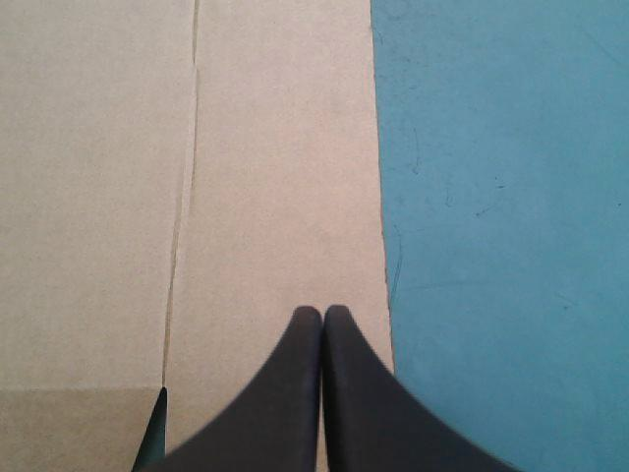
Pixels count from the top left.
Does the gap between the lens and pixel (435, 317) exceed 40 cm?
no

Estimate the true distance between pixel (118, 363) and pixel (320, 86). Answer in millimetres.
173 mm

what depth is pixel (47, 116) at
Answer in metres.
0.265 m

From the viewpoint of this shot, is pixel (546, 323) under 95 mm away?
no

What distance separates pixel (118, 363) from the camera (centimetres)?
22.3 cm

